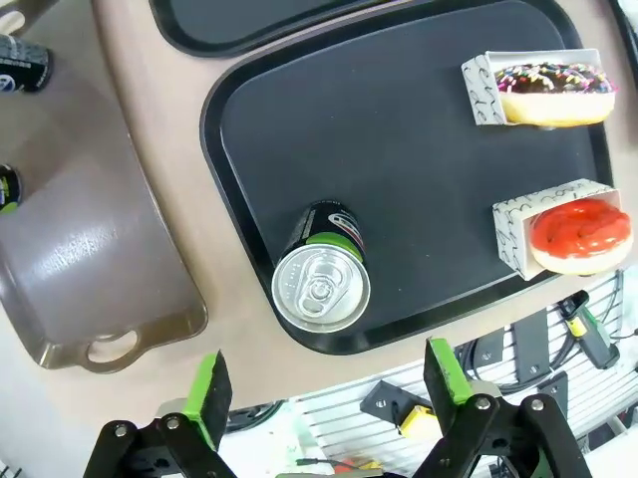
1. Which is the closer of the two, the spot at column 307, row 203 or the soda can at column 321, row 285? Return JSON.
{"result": "soda can at column 321, row 285"}
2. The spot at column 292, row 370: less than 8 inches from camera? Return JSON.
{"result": false}
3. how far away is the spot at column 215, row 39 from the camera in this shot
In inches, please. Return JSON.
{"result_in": 10}
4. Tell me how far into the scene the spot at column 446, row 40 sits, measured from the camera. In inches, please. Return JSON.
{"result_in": 10}
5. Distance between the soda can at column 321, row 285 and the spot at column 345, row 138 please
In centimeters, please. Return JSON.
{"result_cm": 14}
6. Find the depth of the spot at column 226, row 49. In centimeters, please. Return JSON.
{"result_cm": 25}
